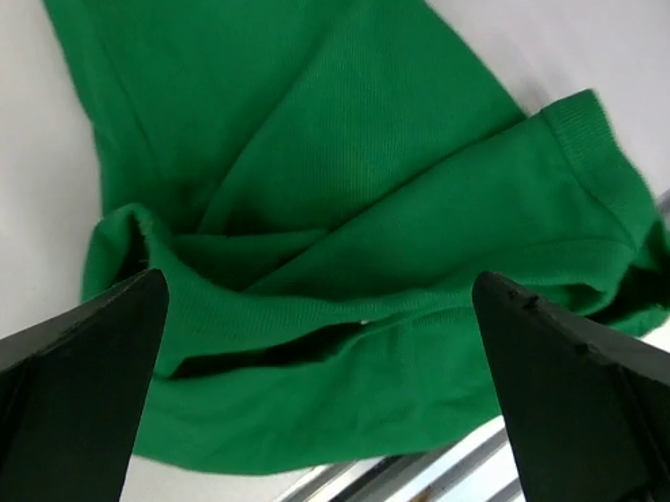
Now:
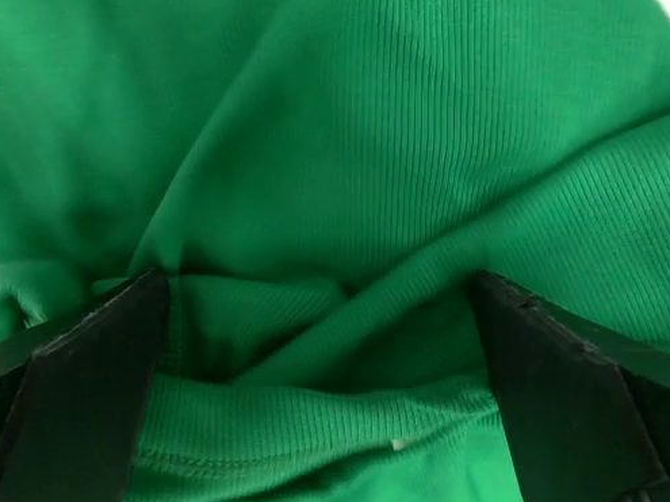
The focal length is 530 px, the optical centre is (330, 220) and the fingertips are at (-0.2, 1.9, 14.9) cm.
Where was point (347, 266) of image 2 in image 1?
[331, 213]
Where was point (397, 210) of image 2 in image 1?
[364, 177]
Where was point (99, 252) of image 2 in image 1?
[187, 211]
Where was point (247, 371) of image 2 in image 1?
[267, 275]
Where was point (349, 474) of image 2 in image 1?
[337, 351]
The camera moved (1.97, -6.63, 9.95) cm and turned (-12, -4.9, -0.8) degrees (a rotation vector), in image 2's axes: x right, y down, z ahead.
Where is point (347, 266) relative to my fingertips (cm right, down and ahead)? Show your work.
In image 1: (331, 213)
Lens distortion: small
With the camera's turn undone = (331, 213) rotated by (12, 4.9, 0.8) degrees = (378, 100)
Disparity in y = 100 - 266 = -166 px
Pixels from centre = 100 - 220 = -120 px
Depth = (focal length · move down - pixels from centre · move ahead) / disparity = (530 · (-6.63) - (-120) · 9.95) / (-166) = (-3513.9 - (-1194)) / (-166) = -2319.9 / (-166) = 14.0 cm
Right of the camera = (x - centre x) · depth / focal length = (347 - 330) · 14.0 / 530 = 0.4 cm
Down from the camera = (y - centre y) · depth / focal length = (266 - 220) · 14.0 / 530 = 1.2 cm
Offset = (right, down, depth) - fingertips = (0.4, 1.2, 14.0) - (-0.2, 1.9, 14.9) = (0.6, -0.7, -0.9) cm
Is that point where the fingertips would close? maybe
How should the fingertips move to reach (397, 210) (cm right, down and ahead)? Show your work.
In image 1: (364, 177)
Lens distortion: small
With the camera's turn undone = (364, 177) rotated by (12, 4.9, 0.8) degrees = (414, 61)
Disparity in y = 61 - 210 = -149 px
Pixels from centre = 61 - 220 = -159 px
Depth = (focal length · move down - pixels from centre · move ahead) / disparity = (530 · (-6.63) - (-159) · 9.95) / (-149) = (-3513.9 - (-1582.05)) / (-149) = -1931.85 / (-149) = 13.0 cm
Right of the camera = (x - centre x) · depth / focal length = (397 - 330) · 13.0 / 530 = 1.6 cm
Down from the camera = (y - centre y) · depth / focal length = (210 - 220) · 13.0 / 530 = -0.2 cm
Offset = (right, down, depth) - fingertips = (1.6, -0.2, 13.0) - (-0.2, 1.9, 14.9) = (1.8, -2.1, -1.9) cm
Is that point where the fingertips would close? no
